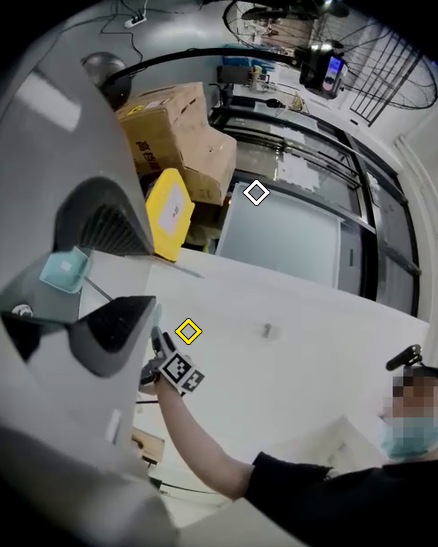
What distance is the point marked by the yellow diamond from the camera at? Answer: 78.4 centimeters
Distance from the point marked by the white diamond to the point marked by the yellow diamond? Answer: 140.6 centimeters
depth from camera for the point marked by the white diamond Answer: 125.2 centimeters
